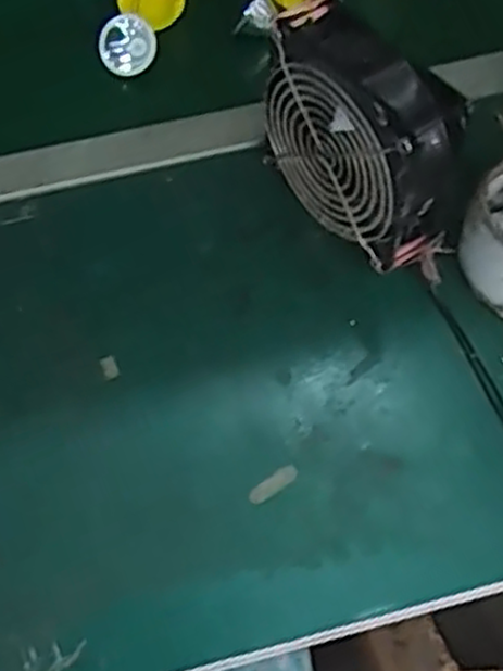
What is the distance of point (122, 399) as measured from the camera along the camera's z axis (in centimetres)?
46.1

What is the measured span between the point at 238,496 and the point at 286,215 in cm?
18.3

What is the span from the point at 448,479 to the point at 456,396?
47mm

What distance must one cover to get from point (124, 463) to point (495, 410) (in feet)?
0.654

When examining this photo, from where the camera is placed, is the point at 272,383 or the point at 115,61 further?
the point at 115,61

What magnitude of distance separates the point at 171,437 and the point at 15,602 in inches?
4.28

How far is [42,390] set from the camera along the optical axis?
0.459m

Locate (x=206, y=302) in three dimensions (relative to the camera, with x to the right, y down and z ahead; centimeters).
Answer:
(-2.7, -2.0, 49.2)

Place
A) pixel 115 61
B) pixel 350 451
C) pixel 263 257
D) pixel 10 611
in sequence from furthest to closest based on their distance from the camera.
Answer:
pixel 115 61
pixel 263 257
pixel 350 451
pixel 10 611

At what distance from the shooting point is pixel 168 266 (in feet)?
1.655

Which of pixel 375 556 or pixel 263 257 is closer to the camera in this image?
pixel 375 556

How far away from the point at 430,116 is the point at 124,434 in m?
0.232

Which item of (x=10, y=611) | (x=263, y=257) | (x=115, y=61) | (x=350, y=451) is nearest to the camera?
(x=10, y=611)

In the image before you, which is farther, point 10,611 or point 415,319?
point 415,319

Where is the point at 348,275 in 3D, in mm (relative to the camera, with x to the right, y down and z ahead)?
(58, -37, 501)

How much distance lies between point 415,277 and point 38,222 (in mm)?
239

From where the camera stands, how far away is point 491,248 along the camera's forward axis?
467 mm

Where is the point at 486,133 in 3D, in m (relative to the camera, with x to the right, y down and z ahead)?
(0.171, -0.148, 0.600)

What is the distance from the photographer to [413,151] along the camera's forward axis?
41.1cm

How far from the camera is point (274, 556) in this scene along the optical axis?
16.48 inches

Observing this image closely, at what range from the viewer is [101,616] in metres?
0.403

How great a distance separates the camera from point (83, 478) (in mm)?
436

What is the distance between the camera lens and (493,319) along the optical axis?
48.9 centimetres
